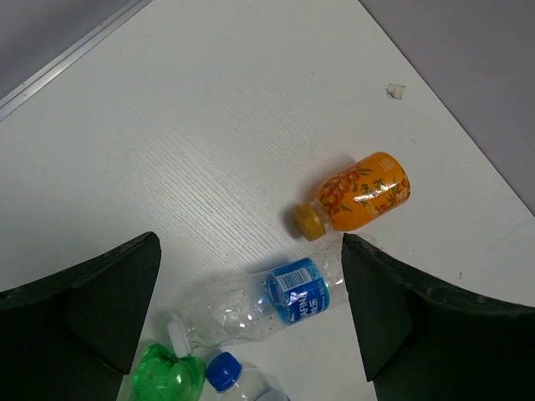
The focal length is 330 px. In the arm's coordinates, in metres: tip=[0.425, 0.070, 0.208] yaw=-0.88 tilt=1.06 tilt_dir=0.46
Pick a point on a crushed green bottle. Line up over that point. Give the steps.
Crushed green bottle: pixel (164, 376)
Going straight down, the gripper lands at: (184, 244)
Error right in the picture ≈ -0.019 m
Error up in the picture ≈ -0.108 m
Picture right, in the arm's axes = (cos(yaw), sin(yaw)) = (cos(-0.88), sin(-0.88)) = (0.637, -0.771)
Picture up, in the arm's axes = (-sin(yaw), cos(yaw)) = (0.771, 0.637)
Move = error right * picture right + error up * picture up = -0.019 * (0.637, -0.771) + (-0.108) * (0.771, 0.637) = (-0.095, -0.054) m
Target = tip + move = (0.425, 0.070) + (-0.095, -0.054) = (0.330, 0.016) m
Length of the move = sqrt((-0.095)^2 + (-0.054)^2) = 0.109 m
Lined up already (within 0.02 m)? 0.109 >= 0.02, so no
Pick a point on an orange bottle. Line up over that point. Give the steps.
Orange bottle: pixel (359, 194)
Going straight down, the gripper lands at: (184, 244)
Error right in the picture ≈ 0.158 m
Error up in the picture ≈ 0.050 m
Picture right, in the arm's axes = (cos(yaw), sin(yaw)) = (cos(-0.88), sin(-0.88)) = (0.637, -0.771)
Picture up, in the arm's axes = (-sin(yaw), cos(yaw)) = (0.771, 0.637)
Move = error right * picture right + error up * picture up = 0.158 * (0.637, -0.771) + 0.050 * (0.771, 0.637) = (0.139, -0.090) m
Target = tip + move = (0.425, 0.070) + (0.139, -0.090) = (0.564, -0.020) m
Length of the move = sqrt(0.139^2 + (-0.090)^2) = 0.166 m
Lined up already (within 0.02 m)? 0.166 >= 0.02, so no
